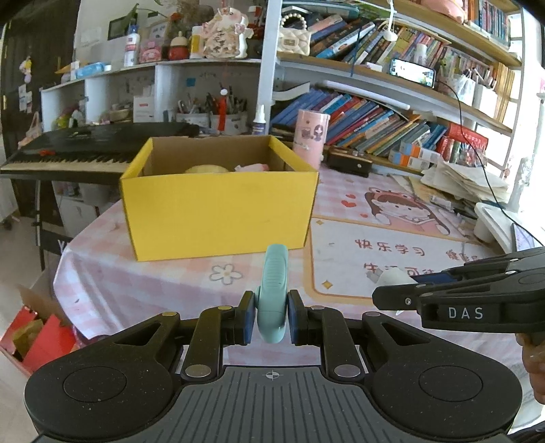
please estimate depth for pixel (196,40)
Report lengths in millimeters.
Approximately 623 millimeters.
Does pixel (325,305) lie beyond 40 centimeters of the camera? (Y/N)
N.
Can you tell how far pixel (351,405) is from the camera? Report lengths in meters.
Approximately 0.046 meters.
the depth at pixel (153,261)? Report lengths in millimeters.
Approximately 304 millimeters.
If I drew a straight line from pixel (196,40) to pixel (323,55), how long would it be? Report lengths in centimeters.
Approximately 41.5 centimeters.
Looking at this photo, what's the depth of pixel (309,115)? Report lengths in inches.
Approximately 23.3 inches.
